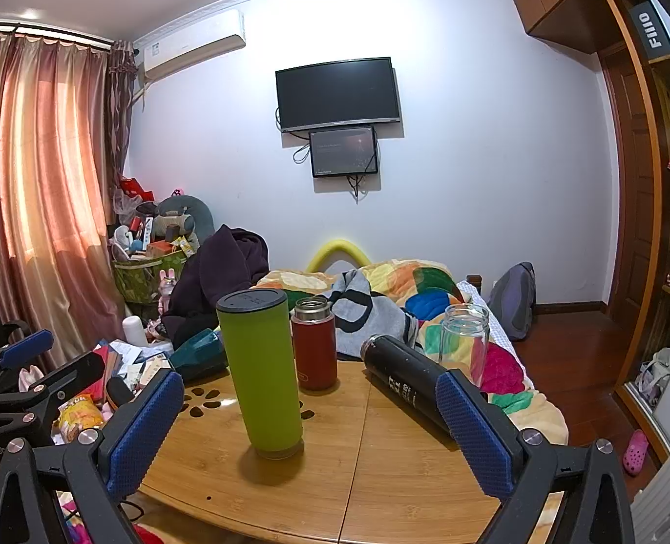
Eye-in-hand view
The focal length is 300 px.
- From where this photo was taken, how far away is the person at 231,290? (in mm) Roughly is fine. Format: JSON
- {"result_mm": null}
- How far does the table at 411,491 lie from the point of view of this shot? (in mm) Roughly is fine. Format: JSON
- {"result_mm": 226}
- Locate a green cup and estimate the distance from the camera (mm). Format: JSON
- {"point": [261, 371], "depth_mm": 246}
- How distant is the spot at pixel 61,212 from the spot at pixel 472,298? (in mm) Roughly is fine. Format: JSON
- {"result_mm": 2284}
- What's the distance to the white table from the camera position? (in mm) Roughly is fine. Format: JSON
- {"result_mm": null}
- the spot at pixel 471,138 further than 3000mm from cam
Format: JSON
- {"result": false}
